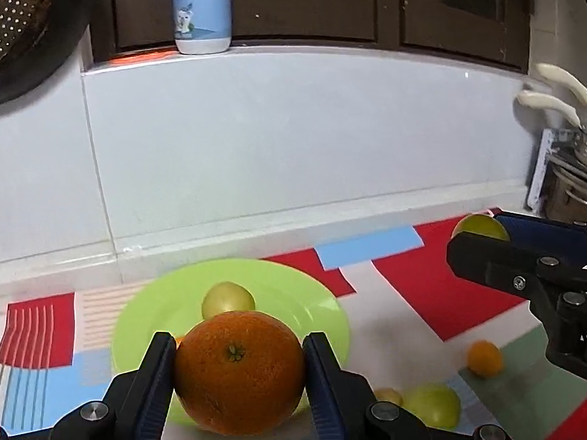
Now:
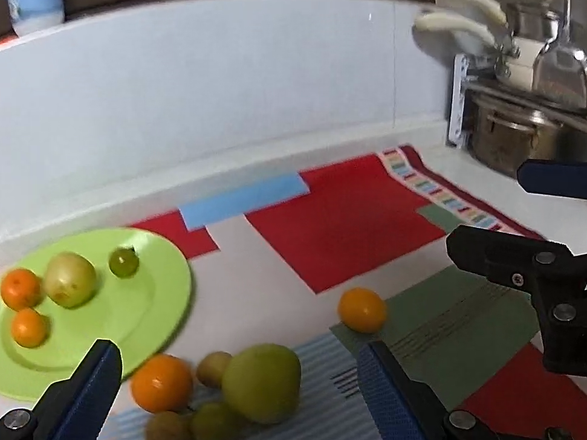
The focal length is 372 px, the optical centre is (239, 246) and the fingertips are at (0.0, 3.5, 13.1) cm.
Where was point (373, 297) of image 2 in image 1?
[492, 347]
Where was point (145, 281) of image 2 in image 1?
[296, 315]
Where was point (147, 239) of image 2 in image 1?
[289, 274]
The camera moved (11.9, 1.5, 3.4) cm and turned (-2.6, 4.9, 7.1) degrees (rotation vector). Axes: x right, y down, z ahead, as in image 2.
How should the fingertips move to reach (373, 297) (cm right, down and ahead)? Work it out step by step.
Match in image 1: (492, 347)
Lens distortion: too large to triangulate
Depth ~ 25.7 cm
Right of the camera ~ 9.8 cm
Down from the camera ~ 3.7 cm
Offset = (right, down, depth) - fingertips = (9.8, 3.7, 25.7) - (0.0, 3.5, 13.1) = (9.8, 0.2, 12.6) cm
Is that point where the fingertips would close? no
